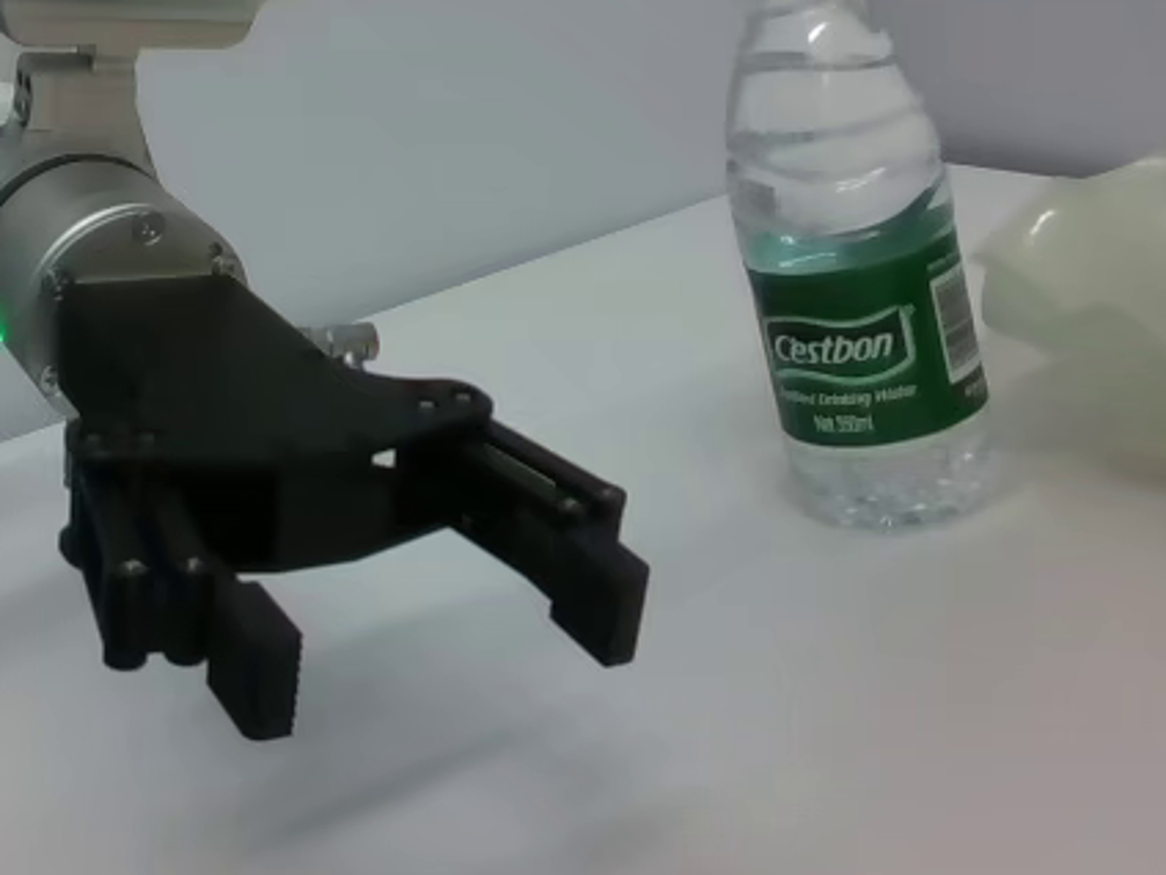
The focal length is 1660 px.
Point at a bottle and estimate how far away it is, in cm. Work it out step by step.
Pixel: (840, 284)
Endpoints: (737, 242), (949, 195)
Span in the image = sqrt((949 - 737)^2 + (242 - 195)^2) = 217 px
Actual span: about 5.9 cm
Distance = focal length * actual span / span in the image = 1660 * 5.9 / 217 = 45.1 cm
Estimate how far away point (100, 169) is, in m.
0.426
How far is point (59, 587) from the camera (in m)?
0.630
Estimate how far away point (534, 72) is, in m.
0.899
